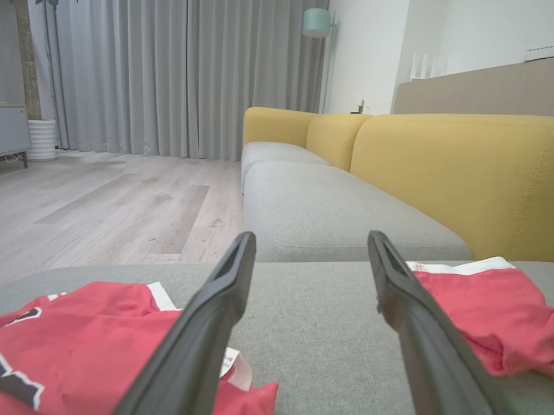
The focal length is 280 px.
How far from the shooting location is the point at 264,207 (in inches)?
32.06

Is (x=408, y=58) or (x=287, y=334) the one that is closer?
(x=287, y=334)

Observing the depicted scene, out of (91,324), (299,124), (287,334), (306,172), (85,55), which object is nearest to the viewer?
(91,324)

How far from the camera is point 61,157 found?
2960mm

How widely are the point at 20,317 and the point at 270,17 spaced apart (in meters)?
3.742

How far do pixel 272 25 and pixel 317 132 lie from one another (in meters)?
1.733

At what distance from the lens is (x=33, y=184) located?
2.000 metres

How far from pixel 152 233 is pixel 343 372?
1328mm

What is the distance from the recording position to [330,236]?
629mm

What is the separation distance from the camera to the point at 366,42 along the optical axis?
86.85 inches

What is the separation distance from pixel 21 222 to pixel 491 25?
250.6 centimetres

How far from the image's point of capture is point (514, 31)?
3.853 feet

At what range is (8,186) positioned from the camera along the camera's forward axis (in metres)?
1.930

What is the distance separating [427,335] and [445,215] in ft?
2.980

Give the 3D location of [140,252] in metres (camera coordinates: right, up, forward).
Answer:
(-0.555, -0.187, 1.213)

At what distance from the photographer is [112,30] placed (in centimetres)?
311.3

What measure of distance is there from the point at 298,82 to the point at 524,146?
3.193 meters

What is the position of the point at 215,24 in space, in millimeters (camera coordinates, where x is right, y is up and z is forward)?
(-659, 1989, 3194)

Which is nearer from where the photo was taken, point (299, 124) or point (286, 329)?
point (286, 329)

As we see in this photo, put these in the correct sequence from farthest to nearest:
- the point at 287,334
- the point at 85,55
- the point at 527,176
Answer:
the point at 85,55 → the point at 527,176 → the point at 287,334

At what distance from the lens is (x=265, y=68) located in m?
3.381

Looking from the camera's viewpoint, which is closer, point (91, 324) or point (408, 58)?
point (91, 324)

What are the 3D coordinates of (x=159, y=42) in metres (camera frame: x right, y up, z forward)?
(-1.241, 1.756, 3.187)
